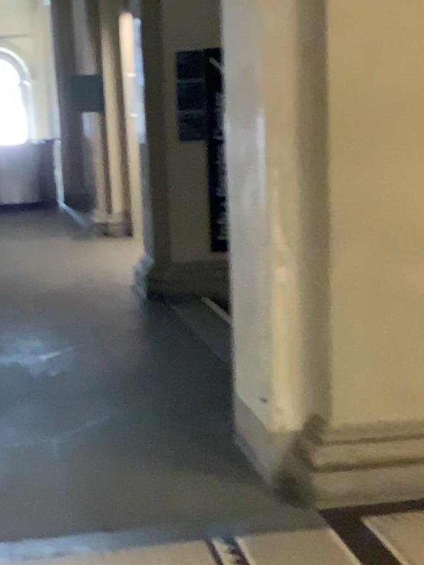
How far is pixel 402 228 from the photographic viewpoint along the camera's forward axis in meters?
3.69

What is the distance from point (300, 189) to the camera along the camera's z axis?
3.79m

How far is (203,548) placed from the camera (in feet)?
11.3

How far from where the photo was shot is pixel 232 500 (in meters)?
3.93

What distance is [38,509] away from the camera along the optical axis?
3.86 meters

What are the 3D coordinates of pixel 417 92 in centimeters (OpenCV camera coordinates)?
(69, -65, 362)

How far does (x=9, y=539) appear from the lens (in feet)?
11.8

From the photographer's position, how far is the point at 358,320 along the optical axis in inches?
146

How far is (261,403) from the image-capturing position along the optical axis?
4.07 meters

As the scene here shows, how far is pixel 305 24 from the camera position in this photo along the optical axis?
12.2 ft
